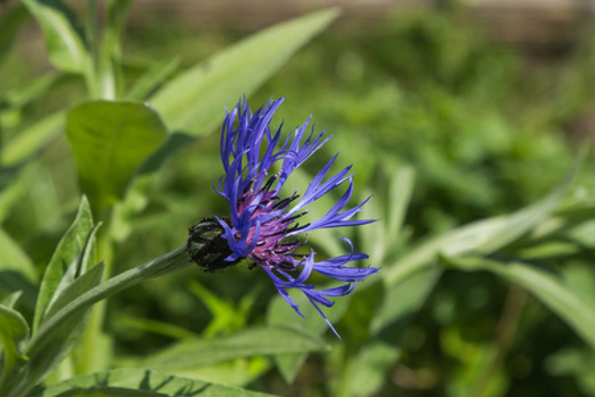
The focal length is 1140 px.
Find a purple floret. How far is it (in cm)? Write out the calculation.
Position in the image: (280, 215)
Opposite edges: (238, 103), (336, 334)
Size in the image = √((336 − 238)² + (334 − 103)²) = 251 px
Actual size ≈ 5.7 cm
Distance from the camera = focal length × actual size ÷ size in the image = 1140 × 5.7 ÷ 251 = 25.9 cm
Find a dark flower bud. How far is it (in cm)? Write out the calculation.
Position in the image: (209, 245)
Opposite edges: (200, 221), (218, 269)
Size in the image = √((218 − 200)² + (269 − 221)²) = 51 px
Actual size ≈ 1.1 cm
Distance from the camera = focal length × actual size ÷ size in the image = 1140 × 1.1 ÷ 51 = 24.6 cm
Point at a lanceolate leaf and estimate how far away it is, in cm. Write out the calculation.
Position in the image: (233, 74)
Opposite edges: (164, 119), (335, 9)
Size in the image = √((335 − 164)² + (119 − 9)²) = 203 px
Actual size ≈ 6.7 cm
Distance from the camera = focal length × actual size ÷ size in the image = 1140 × 6.7 ÷ 203 = 37.6 cm
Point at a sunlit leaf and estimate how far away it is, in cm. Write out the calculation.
Position in the image: (230, 348)
Opposite edges: (127, 364), (317, 338)
Size in the image = √((317 − 127)² + (364 − 338)²) = 192 px
Actual size ≈ 5.5 cm
Distance from the camera = focal length × actual size ÷ size in the image = 1140 × 5.5 ÷ 192 = 32.7 cm
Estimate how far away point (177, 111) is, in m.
0.369
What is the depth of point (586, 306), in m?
0.371
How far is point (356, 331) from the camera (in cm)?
37.9
